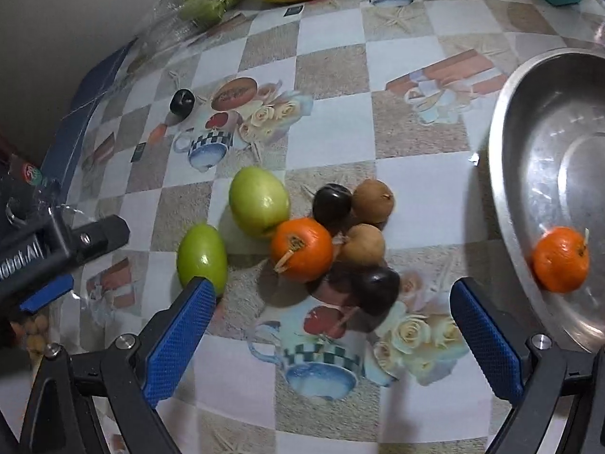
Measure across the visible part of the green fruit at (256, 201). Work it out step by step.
Physical span ≈ 3.8 cm
Endpoints: (235, 221), (279, 180)
Span in the image = √((279 - 235)² + (221 - 180)²) = 60 px
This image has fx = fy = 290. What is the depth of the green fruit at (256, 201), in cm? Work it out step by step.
Distance from the camera = focal length · physical span / span in the image = 290 · 3.8 / 60 = 18.4 cm
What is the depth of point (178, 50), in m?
0.347
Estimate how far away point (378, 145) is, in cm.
20.4
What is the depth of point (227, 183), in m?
0.229
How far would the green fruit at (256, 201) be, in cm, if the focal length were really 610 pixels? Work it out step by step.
Distance from the camera = focal length · physical span / span in the image = 610 · 3.8 / 60 = 38.6 cm
